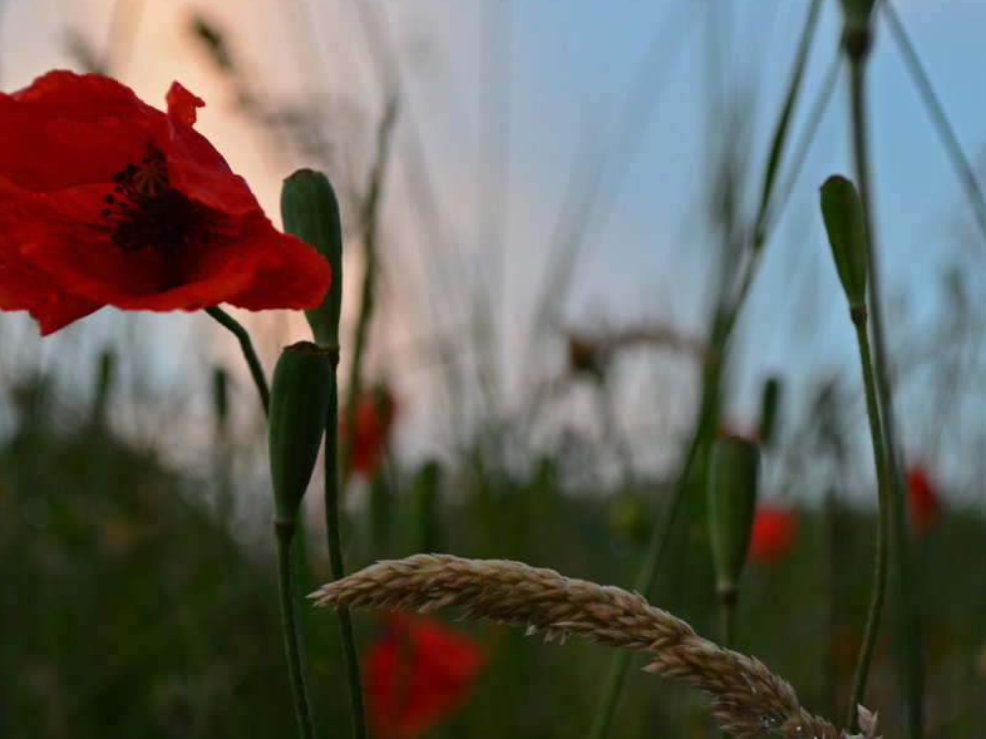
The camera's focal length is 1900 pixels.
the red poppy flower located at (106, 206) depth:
9.5 inches
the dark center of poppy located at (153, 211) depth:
9.5 inches
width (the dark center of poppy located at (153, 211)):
0.6 inches
